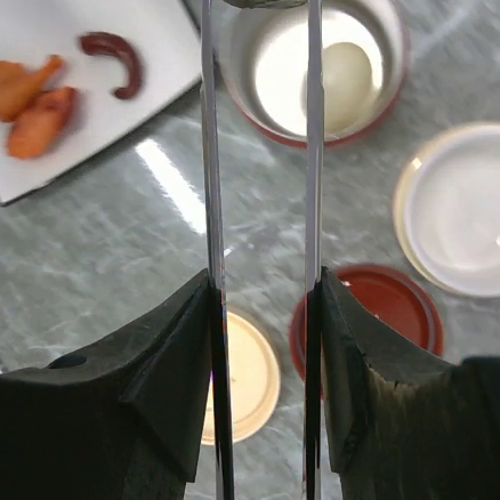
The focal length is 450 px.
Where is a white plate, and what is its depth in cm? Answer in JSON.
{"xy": [491, 200], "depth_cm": 32.5}
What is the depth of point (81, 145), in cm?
36.0
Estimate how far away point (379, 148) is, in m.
0.347
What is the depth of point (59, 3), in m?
0.355
